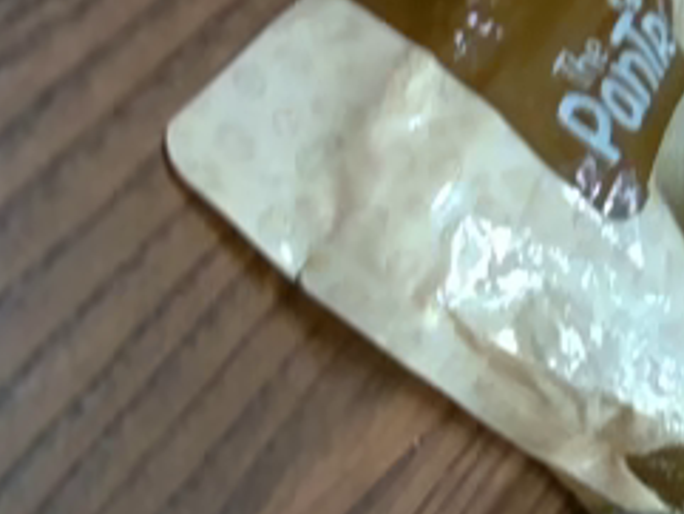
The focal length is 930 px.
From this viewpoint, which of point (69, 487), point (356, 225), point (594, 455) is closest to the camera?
point (69, 487)

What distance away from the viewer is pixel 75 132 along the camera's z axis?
0.130m

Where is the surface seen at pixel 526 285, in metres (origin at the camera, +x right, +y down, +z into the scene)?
(0.030, 0.005, 0.148)

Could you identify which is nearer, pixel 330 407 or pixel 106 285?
pixel 106 285

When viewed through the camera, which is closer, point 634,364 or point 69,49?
point 69,49

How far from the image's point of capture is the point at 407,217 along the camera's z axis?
0.144 m

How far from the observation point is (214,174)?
0.458 feet

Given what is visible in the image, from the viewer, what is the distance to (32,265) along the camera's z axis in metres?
0.122

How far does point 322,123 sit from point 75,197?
1.56 inches

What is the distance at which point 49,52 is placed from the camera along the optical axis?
0.129 metres

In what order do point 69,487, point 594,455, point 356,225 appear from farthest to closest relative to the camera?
point 594,455 → point 356,225 → point 69,487

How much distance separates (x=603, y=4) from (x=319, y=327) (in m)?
0.082

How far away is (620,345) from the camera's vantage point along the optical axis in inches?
6.07

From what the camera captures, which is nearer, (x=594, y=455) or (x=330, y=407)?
(x=330, y=407)

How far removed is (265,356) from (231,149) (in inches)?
1.22

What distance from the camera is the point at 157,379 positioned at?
13.0cm

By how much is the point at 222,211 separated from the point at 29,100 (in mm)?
28

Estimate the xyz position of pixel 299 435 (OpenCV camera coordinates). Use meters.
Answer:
(-0.006, 0.028, 0.143)

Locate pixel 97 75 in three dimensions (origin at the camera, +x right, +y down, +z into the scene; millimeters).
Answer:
(-32, -24, 133)

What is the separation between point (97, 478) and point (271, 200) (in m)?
0.047

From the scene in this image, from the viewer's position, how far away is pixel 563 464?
17.4cm

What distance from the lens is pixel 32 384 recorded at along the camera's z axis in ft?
0.391

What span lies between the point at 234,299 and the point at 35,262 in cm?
2.9
